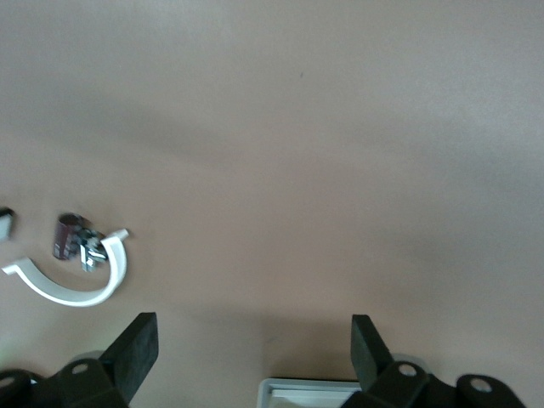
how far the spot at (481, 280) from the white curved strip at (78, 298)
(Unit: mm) 576
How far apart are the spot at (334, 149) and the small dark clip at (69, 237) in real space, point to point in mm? 365
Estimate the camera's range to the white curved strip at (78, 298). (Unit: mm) 490
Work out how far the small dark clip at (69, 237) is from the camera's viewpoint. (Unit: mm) 438
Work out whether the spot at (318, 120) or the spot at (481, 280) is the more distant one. spot at (481, 280)
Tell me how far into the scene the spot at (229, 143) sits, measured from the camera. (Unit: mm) 393
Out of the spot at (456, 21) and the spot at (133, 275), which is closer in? spot at (456, 21)
